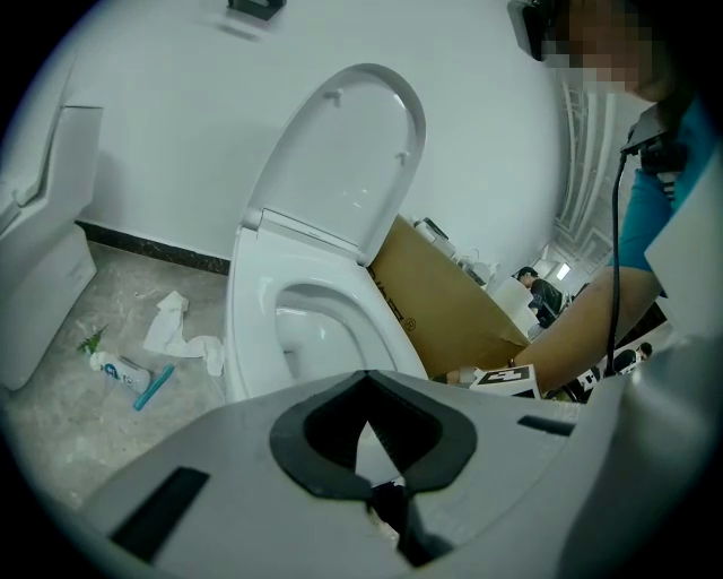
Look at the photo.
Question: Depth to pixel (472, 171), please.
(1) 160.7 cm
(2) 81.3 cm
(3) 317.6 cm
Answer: (2)

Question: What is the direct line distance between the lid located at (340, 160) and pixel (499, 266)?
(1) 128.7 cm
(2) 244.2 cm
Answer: (2)

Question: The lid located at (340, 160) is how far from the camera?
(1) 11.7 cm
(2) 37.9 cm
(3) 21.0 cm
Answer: (2)

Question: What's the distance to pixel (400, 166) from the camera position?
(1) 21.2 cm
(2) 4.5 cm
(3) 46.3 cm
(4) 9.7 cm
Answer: (3)

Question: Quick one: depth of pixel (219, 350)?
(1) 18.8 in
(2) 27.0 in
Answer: (1)

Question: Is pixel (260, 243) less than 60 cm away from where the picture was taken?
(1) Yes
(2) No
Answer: (1)

